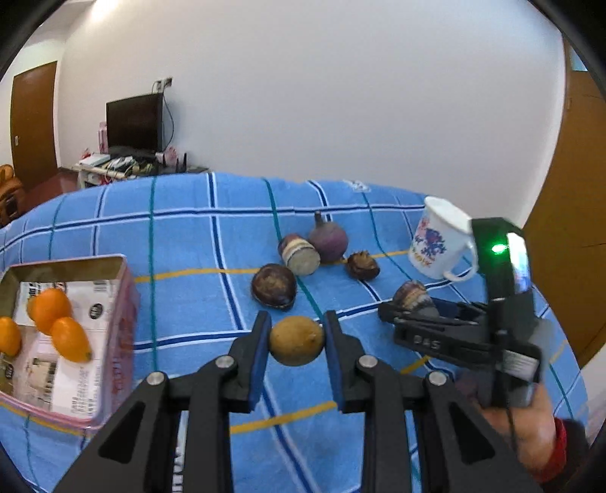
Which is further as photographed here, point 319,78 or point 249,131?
point 249,131

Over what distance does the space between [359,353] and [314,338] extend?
0.03 meters

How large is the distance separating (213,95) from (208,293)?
1.44 meters

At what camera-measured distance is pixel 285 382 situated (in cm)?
15.9

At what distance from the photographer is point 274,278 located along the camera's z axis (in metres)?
0.21

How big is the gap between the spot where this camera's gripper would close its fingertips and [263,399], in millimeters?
70

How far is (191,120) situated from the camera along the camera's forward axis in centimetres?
122.9

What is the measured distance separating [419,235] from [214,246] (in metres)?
0.28

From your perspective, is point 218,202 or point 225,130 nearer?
point 218,202

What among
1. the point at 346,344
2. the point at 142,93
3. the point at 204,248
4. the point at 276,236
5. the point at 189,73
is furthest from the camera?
the point at 142,93

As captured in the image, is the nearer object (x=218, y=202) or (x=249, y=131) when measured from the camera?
(x=218, y=202)

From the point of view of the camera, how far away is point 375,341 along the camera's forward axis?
0.675 feet

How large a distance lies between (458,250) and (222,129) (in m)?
1.42

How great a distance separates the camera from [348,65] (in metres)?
0.84

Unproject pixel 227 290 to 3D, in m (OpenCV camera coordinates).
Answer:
(-0.069, 0.030, 0.222)

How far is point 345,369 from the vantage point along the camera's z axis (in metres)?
0.07

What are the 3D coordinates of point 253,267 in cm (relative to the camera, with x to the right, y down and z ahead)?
(-4.8, 0.9, 25.6)

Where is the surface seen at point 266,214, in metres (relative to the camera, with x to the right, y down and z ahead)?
(-0.039, -0.057, 0.290)

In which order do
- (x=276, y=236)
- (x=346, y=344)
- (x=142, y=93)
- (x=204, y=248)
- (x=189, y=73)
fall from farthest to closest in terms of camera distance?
1. (x=142, y=93)
2. (x=189, y=73)
3. (x=276, y=236)
4. (x=204, y=248)
5. (x=346, y=344)

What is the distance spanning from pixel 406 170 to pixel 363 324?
3.715ft

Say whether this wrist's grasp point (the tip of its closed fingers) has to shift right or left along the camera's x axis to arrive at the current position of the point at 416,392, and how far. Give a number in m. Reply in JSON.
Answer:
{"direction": "right", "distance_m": 0.042}

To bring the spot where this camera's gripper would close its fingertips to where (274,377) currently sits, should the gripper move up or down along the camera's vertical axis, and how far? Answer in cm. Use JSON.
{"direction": "down", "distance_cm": 5.5}

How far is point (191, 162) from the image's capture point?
1413mm

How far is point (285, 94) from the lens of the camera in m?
1.02

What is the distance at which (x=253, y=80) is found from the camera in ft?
3.30

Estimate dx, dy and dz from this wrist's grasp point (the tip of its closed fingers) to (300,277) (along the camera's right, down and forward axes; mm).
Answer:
(4, -15, 130)

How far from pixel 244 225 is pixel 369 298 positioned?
17.2 cm
